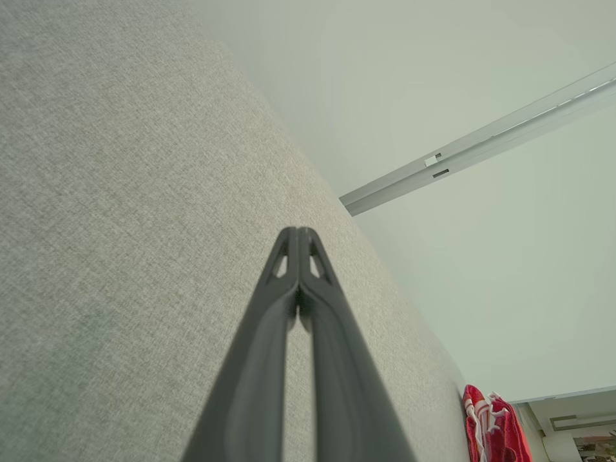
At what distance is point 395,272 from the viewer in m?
0.932

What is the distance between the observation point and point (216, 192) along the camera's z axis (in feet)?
0.732

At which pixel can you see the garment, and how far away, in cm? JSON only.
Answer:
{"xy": [495, 430], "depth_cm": 49.9}

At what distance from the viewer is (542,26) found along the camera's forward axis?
527mm

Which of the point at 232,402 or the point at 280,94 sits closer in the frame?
the point at 232,402

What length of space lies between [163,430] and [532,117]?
766mm

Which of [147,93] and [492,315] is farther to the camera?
[492,315]

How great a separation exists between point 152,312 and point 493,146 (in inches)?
28.84

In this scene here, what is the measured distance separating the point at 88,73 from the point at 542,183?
0.843 metres

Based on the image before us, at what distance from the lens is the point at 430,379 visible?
462mm

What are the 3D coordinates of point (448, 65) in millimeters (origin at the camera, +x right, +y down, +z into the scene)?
(262, -311, 587)

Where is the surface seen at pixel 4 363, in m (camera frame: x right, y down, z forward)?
(-0.111, 0.049, 0.104)

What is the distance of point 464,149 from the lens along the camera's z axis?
2.243 ft

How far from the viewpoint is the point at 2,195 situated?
0.117 metres

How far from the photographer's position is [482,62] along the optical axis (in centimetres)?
57.6

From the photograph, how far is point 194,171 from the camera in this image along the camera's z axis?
212mm

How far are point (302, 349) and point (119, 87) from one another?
22.3 cm

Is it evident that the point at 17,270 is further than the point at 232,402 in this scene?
Yes
